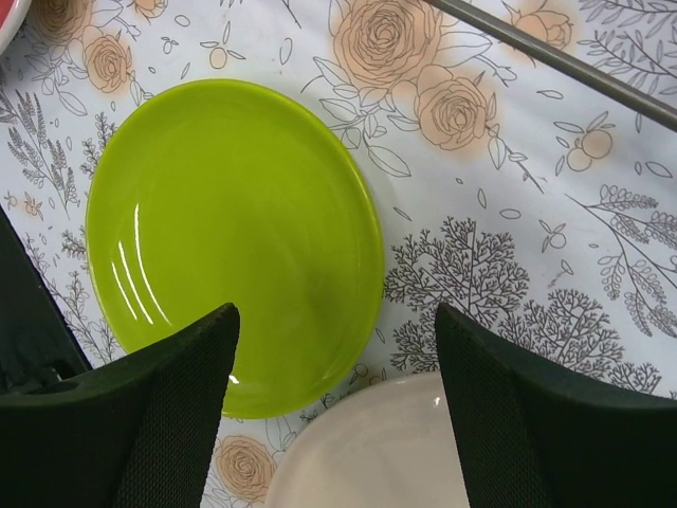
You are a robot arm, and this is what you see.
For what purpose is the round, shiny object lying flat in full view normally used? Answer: Serving or holding food.
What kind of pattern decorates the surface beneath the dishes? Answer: The surface bears a printed pattern of flowers, leaves and branches drawn in fine outlines.
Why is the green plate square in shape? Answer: The green plate is round, not square.
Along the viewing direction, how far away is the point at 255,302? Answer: 19.8 cm
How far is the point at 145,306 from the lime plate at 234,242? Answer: 6.3 cm
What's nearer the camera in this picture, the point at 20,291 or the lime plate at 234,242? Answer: the lime plate at 234,242
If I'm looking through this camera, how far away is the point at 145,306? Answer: 21.5 cm
